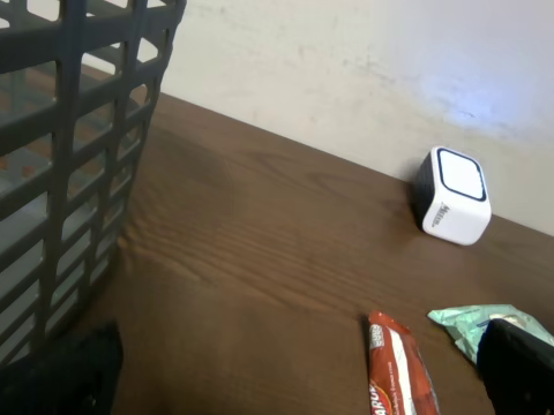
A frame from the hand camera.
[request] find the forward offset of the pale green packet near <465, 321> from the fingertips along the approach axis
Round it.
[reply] 20 cm
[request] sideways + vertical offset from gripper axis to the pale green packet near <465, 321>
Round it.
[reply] 16 cm right, then 18 cm down
